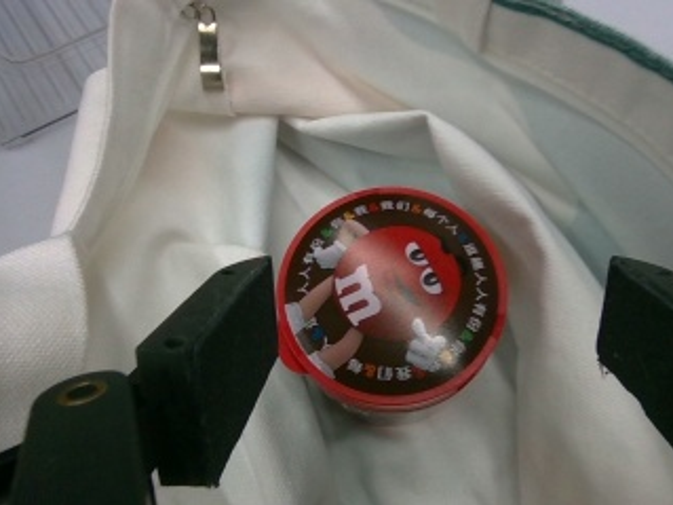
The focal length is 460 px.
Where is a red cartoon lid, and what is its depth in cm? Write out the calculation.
Pixel: (393, 282)
Opposite edges: (391, 189), (391, 410)
Apparent size = 410 - 189 = 221 px
Actual size ~ 6.3 cm
Distance = focal length * actual size / apparent size = 460 * 6.3 / 221 = 13.1 cm
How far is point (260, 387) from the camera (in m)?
0.086
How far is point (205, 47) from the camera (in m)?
0.183
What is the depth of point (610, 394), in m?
0.125
